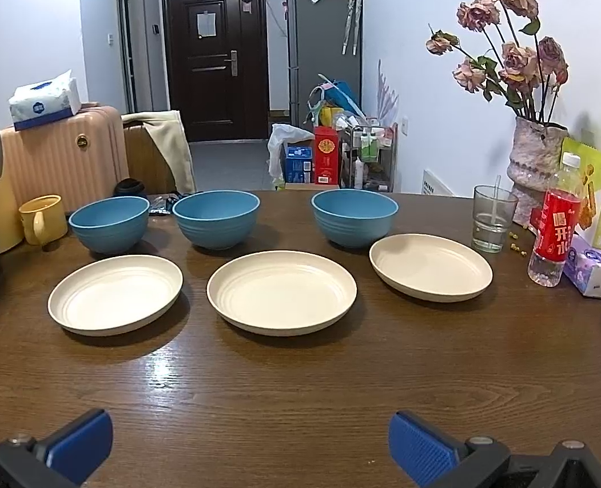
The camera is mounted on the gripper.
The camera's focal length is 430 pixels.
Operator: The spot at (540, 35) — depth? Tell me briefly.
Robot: The camera is 0.86 m from the spot at (540, 35).
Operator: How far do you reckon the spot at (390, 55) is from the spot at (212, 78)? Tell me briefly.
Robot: Close to 3.09 m.
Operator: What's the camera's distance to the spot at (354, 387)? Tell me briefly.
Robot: Roughly 0.43 m from the viewpoint.
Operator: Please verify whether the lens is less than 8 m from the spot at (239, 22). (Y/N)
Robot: Y
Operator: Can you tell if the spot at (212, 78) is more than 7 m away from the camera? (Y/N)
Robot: N
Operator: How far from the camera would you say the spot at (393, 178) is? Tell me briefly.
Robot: Looks like 2.47 m.
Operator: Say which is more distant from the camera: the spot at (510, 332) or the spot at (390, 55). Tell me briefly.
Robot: That would be the spot at (390, 55).
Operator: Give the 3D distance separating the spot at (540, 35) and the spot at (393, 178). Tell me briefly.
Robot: Roughly 1.62 m.
